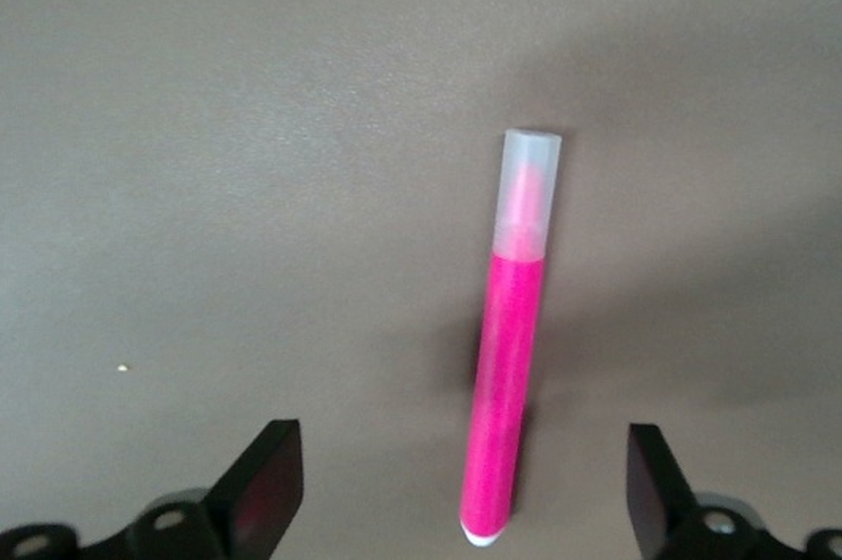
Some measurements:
Horizontally speaking, is the magenta pen right of the tool tip?
(A) Yes
(B) No
(A)
I want to point straight at the magenta pen. In my camera view, up or down?
(A) down
(B) up
(B)
What is the projected distance from the fingertips to the magenta pen along the approach direction? [metres]
0.017 meters
